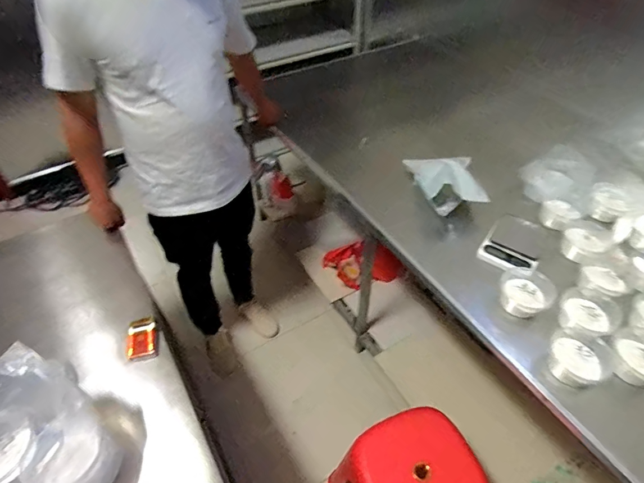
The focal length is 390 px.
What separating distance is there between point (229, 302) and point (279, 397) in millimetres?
541

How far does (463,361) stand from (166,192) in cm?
139.1

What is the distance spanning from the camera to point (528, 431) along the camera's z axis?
58.95 inches

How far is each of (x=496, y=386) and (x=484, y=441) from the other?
0.22 m

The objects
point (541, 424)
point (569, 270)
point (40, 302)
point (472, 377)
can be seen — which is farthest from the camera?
point (472, 377)

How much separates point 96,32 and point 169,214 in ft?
1.60

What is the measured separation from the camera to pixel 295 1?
94.42 inches

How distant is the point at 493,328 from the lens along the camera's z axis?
988mm

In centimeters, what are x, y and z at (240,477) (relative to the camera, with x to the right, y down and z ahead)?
(-33.4, 97.0, 161.9)

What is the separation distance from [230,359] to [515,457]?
1198mm

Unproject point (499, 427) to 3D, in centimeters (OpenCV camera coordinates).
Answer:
(71.1, 74.2, 157.2)

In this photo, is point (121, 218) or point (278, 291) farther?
point (278, 291)

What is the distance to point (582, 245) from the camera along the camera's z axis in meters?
1.01

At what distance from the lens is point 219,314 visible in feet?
5.63

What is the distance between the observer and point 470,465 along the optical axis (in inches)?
41.22

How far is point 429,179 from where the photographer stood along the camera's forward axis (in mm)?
1238

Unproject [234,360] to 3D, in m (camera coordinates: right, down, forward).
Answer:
(-0.389, 0.528, 1.738)

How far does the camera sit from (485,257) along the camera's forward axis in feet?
3.35

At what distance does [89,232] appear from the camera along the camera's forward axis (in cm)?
120.4

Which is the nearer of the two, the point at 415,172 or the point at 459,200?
the point at 459,200

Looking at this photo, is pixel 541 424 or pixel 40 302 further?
pixel 541 424

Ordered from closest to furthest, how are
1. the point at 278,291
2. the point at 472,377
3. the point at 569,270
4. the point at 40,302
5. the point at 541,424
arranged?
the point at 569,270, the point at 40,302, the point at 541,424, the point at 472,377, the point at 278,291

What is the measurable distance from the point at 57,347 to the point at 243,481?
105.8 centimetres
